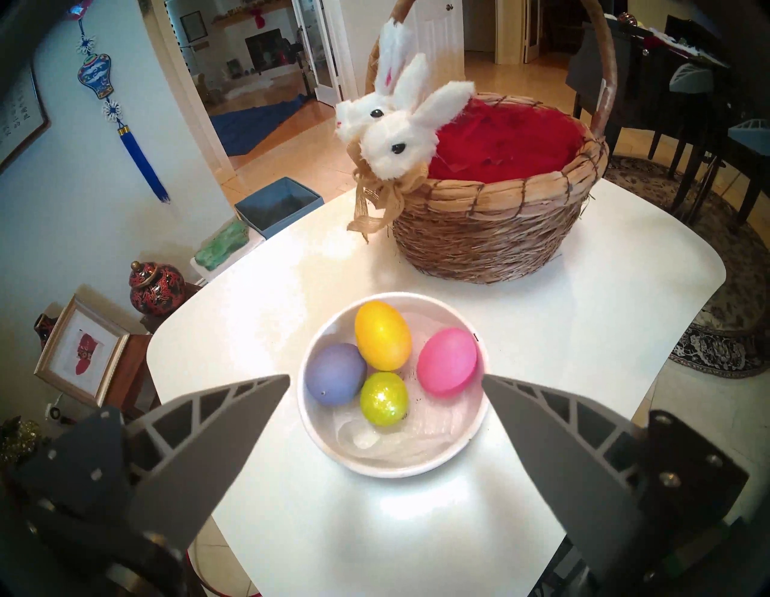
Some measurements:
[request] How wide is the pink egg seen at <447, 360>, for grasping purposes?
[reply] 4.3 cm
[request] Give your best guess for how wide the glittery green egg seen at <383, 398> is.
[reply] 3.3 cm
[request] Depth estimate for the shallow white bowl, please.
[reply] 17.8 cm
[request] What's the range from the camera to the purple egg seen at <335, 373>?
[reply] 20.1 cm
